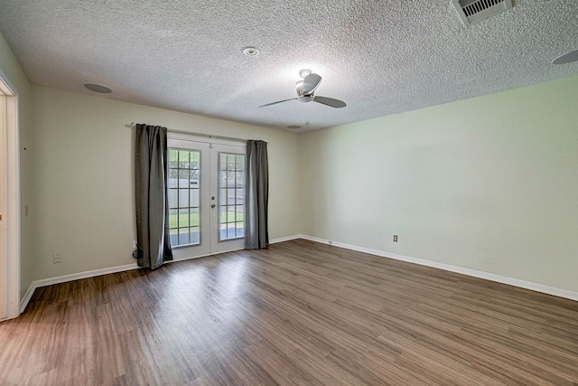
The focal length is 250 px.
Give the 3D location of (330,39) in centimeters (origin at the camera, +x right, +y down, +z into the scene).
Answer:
(36, -135, 219)

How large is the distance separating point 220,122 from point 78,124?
217cm

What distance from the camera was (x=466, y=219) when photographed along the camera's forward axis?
148 inches

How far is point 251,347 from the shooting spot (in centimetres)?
202

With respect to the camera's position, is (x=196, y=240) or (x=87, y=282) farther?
(x=196, y=240)

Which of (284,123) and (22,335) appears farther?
(284,123)

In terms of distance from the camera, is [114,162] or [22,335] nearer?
[22,335]

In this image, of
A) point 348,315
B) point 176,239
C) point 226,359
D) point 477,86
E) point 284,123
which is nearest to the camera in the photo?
point 226,359

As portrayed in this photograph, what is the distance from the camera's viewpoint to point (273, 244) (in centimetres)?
564

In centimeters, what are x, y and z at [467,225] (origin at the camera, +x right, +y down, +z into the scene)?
(269, 49, 375)

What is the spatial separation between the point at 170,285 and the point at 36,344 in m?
1.35

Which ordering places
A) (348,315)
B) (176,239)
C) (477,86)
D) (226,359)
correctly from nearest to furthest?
1. (226,359)
2. (348,315)
3. (477,86)
4. (176,239)

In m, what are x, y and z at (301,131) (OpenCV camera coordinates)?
(0.29, -1.47, 5.97)

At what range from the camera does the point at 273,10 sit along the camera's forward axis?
183 centimetres

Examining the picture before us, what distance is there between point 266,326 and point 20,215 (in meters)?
2.72

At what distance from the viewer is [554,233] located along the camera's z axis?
306 cm

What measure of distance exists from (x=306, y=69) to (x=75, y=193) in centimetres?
354

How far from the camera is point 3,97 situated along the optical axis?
7.80ft

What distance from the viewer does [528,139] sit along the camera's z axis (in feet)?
10.6

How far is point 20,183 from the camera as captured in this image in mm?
2551

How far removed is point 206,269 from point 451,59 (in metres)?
4.16

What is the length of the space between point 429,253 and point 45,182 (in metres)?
5.74

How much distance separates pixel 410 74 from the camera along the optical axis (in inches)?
113
